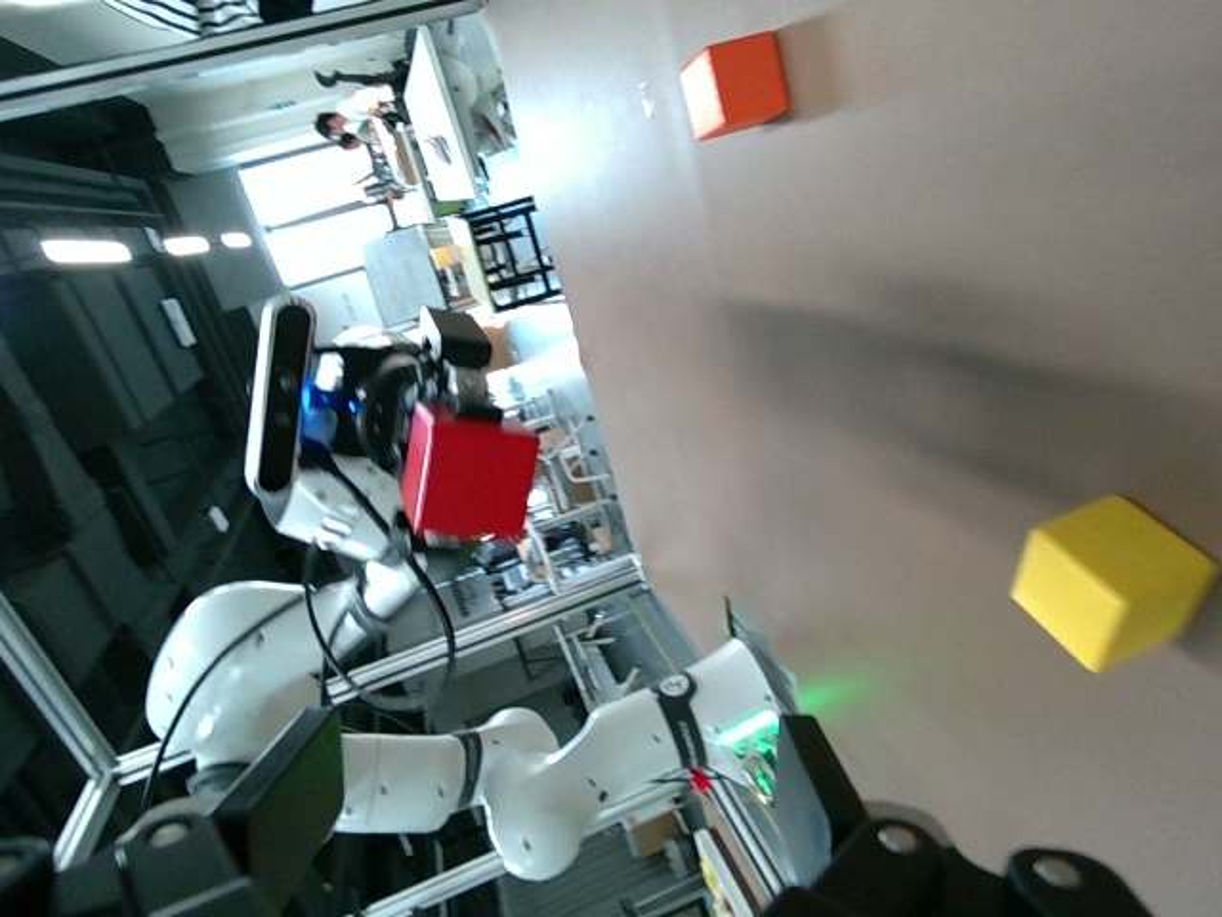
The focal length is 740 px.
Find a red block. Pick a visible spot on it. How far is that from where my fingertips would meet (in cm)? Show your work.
Where the fingertips would meet: pixel (567, 730), depth ≈ 16.4 cm
Red block: pixel (736, 90), depth ≈ 47.0 cm
Ahead = object depth - fingertip depth = 47.0 - 16.4 = 30.6 cm
Right of the fingertips ≈ 8.8 cm
Down from the fingertips ≈ -29.7 cm
Total distance = √(ahead² + right² + down²) = √(30.6² + 8.8² + (-29.7)²) = 43.5 cm
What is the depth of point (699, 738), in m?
0.916
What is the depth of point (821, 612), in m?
0.709
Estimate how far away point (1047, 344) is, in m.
0.342
